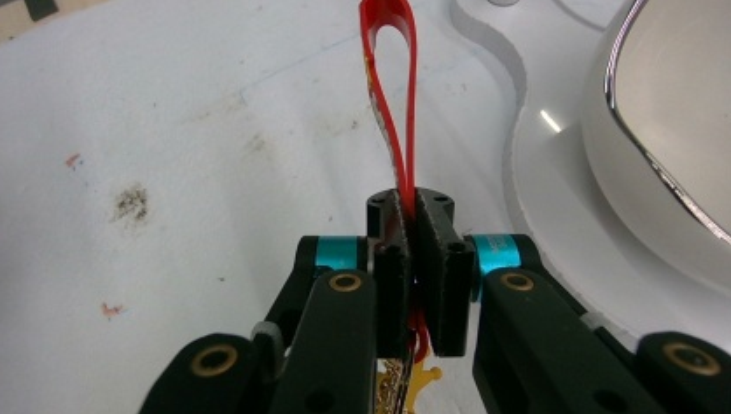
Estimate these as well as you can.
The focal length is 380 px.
How far away from the viewer does the spot at pixel column 187, row 261 sit? Use m.

0.184 m.

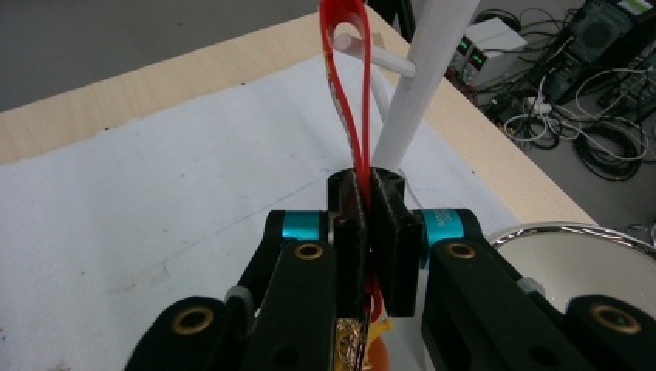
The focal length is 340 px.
How far away from the viewer does the white peg at column 390, row 62 sit? Use m.

0.148 m.

